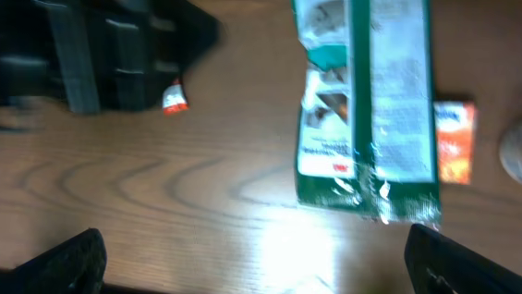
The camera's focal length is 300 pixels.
<question>Camera-to-packet at (x=366, y=161) range?
A. 10.7 cm
B. 29.3 cm
C. 17.8 cm</question>
<answer>B.</answer>
<question>Camera-to-small orange box range?
A. 27.7 cm
B. 55.6 cm</question>
<answer>A.</answer>
<question>Edge to edge, how wide is the small orange box?
A. 0.7 cm
B. 1.5 cm
C. 3.2 cm
D. 7.1 cm</question>
<answer>C.</answer>
<question>What's the real length of the small orange box, longest dimension?
A. 20.6 cm
B. 12.5 cm
C. 4.6 cm
D. 7.6 cm</question>
<answer>D.</answer>
